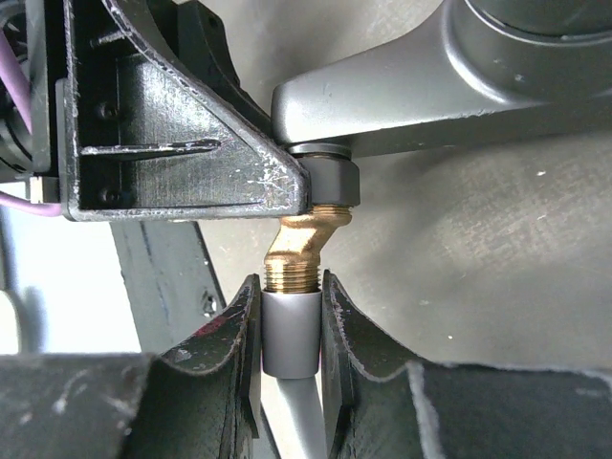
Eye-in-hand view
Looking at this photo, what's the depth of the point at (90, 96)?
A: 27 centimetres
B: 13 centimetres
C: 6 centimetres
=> B: 13 centimetres
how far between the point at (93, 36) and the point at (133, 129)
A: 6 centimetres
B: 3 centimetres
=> B: 3 centimetres
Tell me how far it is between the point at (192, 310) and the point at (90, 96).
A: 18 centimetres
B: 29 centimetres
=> A: 18 centimetres
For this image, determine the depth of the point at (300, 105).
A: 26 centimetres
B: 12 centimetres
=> B: 12 centimetres
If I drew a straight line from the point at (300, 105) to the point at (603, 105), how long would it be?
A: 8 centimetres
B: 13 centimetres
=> A: 8 centimetres
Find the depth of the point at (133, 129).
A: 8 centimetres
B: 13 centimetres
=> B: 13 centimetres
